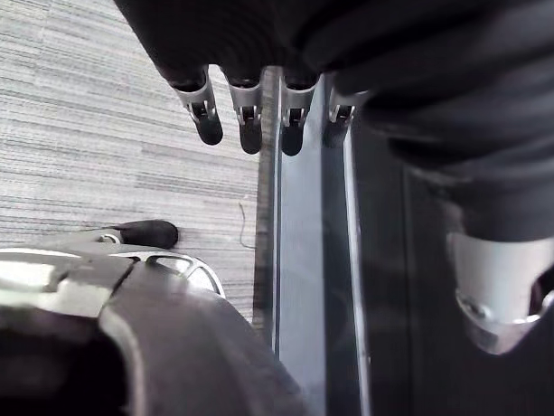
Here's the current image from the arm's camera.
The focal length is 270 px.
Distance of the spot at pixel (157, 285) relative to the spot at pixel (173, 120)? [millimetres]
Looks like 547 millimetres.

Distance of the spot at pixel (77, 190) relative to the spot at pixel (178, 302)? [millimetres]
Looks like 515 millimetres.

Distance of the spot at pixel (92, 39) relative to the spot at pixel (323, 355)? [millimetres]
Looks like 761 millimetres.

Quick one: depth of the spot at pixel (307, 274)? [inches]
I'd say 20 inches.

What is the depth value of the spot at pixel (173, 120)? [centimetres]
The spot at pixel (173, 120) sits about 60 centimetres away.

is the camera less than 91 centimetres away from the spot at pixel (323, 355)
Yes

